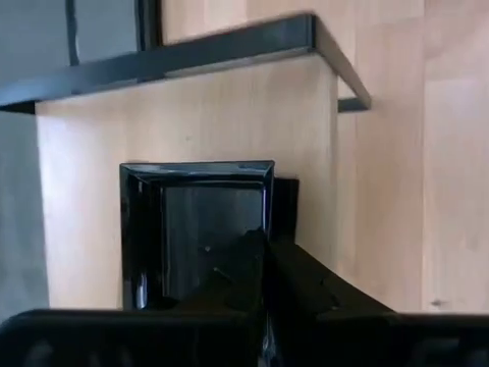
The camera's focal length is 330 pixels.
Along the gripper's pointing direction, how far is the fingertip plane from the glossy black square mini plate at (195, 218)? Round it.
1 inch more.
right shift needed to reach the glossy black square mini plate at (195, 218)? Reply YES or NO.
NO.
